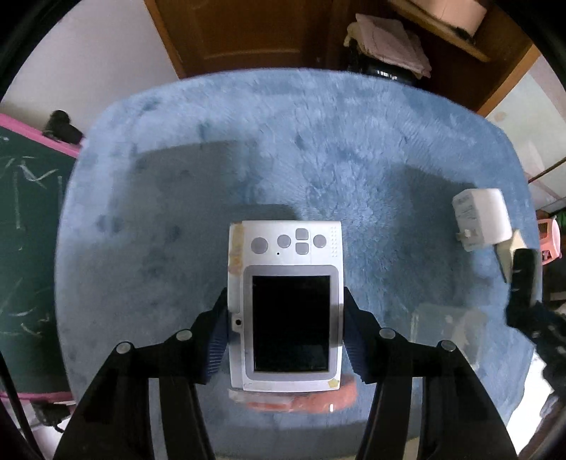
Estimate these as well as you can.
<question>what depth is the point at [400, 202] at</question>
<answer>Around 16.1 cm.</answer>
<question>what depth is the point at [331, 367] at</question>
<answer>Around 8.8 cm.</answer>
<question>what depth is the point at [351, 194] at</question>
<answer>Around 16.3 cm.</answer>
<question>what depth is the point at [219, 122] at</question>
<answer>Around 17.9 cm.</answer>
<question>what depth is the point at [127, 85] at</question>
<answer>Around 57.5 cm.</answer>
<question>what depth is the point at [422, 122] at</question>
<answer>Around 17.8 cm.</answer>
